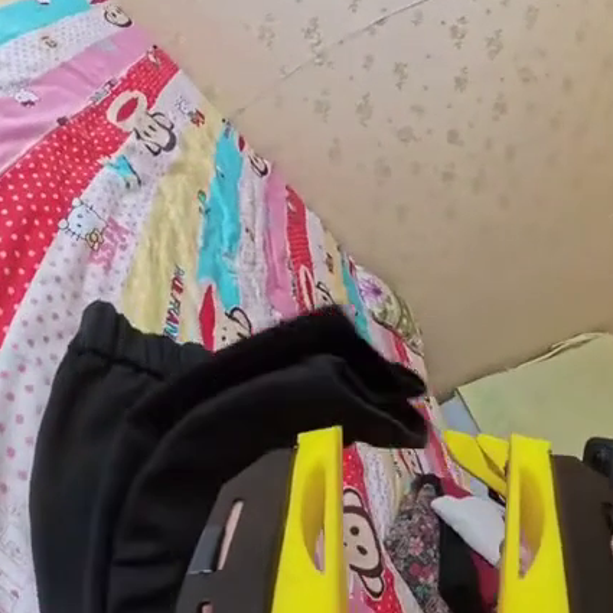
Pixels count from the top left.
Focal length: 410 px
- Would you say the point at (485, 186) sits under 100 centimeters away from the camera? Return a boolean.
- False
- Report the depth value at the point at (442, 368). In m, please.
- ~2.161 meters
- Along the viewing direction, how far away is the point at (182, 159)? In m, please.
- ~0.829 meters
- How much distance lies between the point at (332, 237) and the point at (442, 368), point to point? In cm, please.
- ~107.8 centimeters
